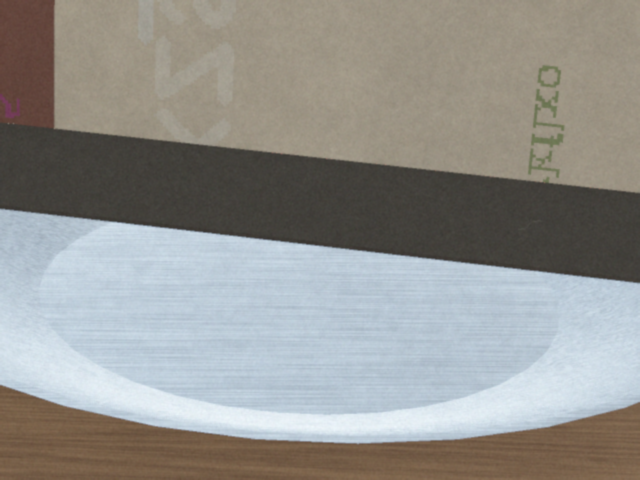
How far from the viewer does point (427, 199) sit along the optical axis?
225 mm

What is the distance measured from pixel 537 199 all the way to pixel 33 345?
252 millimetres

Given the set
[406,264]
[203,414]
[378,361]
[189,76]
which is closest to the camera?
[189,76]

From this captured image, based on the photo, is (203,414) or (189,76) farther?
(203,414)

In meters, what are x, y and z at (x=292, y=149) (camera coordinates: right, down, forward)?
(-0.003, -0.011, 0.225)

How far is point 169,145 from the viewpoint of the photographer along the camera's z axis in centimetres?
22.8

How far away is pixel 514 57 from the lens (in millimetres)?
217

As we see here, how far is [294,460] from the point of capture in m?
0.426

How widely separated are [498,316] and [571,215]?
0.895ft

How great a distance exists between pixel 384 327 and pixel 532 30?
0.896ft

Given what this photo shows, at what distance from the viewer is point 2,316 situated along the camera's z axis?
0.468 meters

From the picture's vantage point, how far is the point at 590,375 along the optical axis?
1.473ft

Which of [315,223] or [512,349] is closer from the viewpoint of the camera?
[315,223]

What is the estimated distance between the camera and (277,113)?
0.224 metres

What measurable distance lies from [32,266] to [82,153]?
279 mm

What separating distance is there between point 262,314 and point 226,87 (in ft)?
0.873

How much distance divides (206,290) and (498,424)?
124 mm

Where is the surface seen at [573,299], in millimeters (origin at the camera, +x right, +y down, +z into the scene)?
(67, 16, 503)

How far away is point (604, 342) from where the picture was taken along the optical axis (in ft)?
1.550

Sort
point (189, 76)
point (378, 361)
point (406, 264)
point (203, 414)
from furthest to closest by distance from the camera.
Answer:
1. point (406, 264)
2. point (378, 361)
3. point (203, 414)
4. point (189, 76)

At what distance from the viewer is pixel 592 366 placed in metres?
0.457

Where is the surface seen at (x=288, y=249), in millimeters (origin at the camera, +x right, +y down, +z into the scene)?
(-9, 3, 528)
